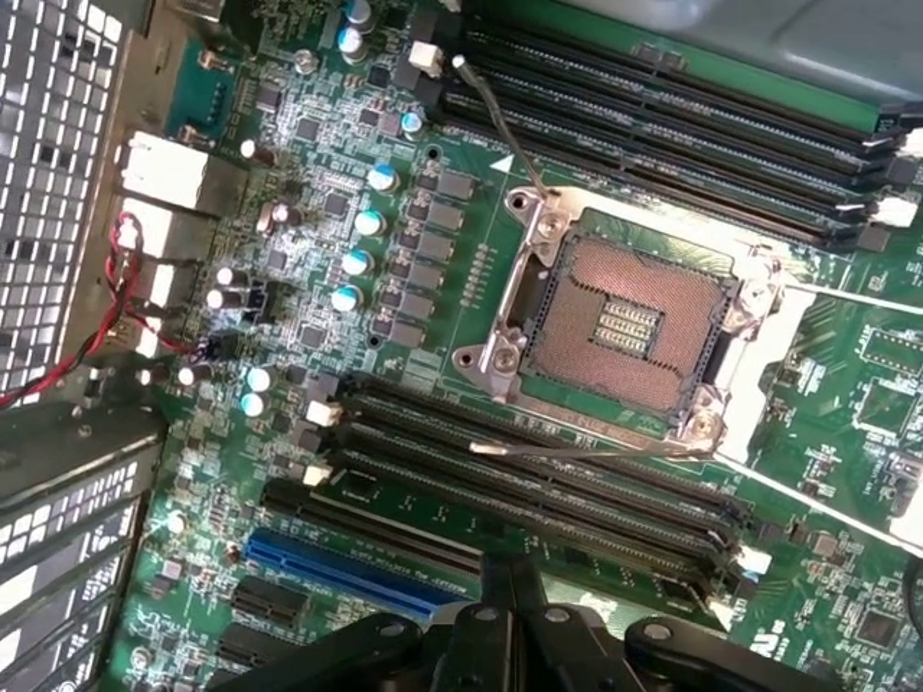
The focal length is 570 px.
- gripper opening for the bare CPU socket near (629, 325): 8.8 centimetres
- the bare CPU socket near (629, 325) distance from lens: 19.2 centimetres
